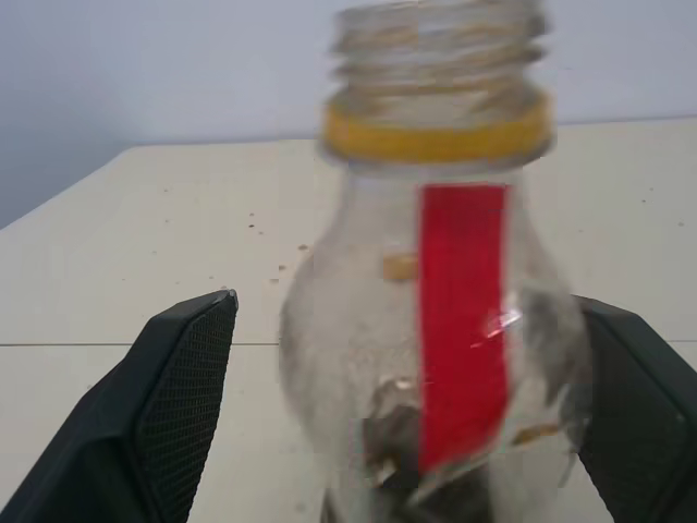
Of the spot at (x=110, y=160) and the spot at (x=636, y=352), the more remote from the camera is the spot at (x=110, y=160).
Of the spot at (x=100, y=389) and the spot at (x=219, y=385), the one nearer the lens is the spot at (x=100, y=389).
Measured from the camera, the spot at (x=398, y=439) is 71 mm away.
